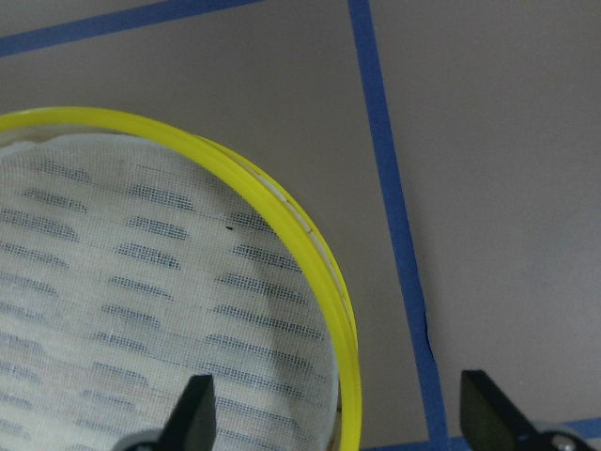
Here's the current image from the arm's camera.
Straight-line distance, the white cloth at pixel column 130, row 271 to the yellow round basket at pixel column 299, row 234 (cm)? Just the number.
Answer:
9.0
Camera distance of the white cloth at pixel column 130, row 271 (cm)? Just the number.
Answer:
19.9
